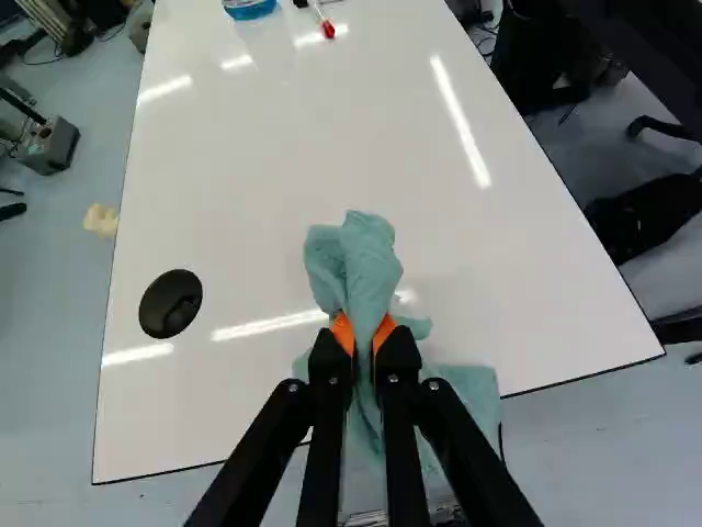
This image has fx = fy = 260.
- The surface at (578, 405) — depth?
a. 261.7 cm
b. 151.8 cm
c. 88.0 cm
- c. 88.0 cm
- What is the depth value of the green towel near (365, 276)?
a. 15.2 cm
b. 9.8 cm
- a. 15.2 cm
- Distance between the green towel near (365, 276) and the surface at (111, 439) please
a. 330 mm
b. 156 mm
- a. 330 mm
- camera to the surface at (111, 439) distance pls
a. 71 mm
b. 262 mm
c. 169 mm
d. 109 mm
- b. 262 mm
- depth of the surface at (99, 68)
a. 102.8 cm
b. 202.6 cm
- b. 202.6 cm
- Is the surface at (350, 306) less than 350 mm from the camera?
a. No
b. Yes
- b. Yes
